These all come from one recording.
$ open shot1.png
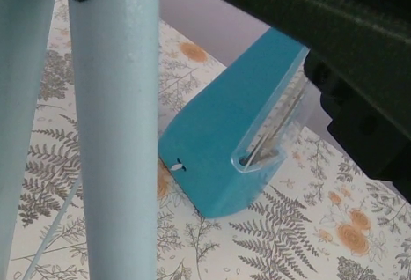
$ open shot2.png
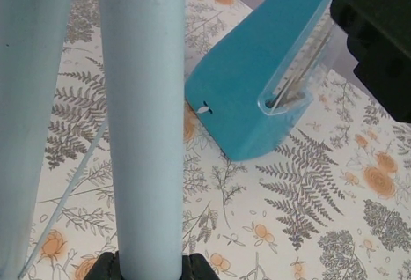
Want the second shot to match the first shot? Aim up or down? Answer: up
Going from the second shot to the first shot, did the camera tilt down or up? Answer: up
